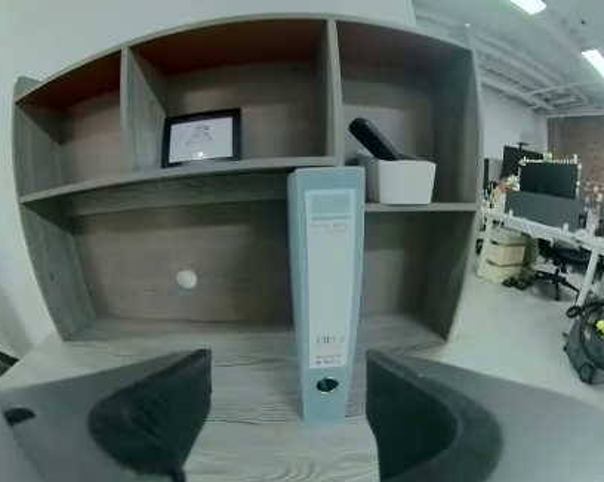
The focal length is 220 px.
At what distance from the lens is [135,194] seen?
0.39 metres

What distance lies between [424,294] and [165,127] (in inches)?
26.00

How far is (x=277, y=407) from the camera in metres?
0.28

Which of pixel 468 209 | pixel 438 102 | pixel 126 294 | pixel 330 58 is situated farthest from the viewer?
pixel 126 294

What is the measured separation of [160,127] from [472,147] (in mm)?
554

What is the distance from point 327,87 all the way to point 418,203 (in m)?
0.21

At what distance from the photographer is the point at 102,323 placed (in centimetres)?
42.5

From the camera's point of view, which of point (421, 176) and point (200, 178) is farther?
point (200, 178)

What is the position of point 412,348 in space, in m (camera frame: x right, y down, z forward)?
(0.220, 0.210, 0.394)

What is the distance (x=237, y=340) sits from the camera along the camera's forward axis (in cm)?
42.6

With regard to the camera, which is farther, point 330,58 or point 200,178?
point 200,178

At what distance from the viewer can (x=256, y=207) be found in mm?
429

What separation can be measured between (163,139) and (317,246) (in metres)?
0.37

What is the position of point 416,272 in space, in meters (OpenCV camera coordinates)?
(0.269, 0.073, 0.492)

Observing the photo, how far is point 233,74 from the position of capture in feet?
1.16

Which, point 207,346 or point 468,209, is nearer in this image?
point 468,209

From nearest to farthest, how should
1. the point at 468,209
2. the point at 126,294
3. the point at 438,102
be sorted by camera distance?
the point at 468,209 → the point at 438,102 → the point at 126,294

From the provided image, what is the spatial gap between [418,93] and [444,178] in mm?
184

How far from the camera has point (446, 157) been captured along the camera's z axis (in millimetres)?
390

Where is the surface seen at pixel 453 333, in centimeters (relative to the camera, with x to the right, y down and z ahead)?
(33.7, 20.1, 42.3)

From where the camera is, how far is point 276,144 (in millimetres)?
398

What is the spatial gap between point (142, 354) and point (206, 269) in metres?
0.22

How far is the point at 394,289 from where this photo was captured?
0.50 metres
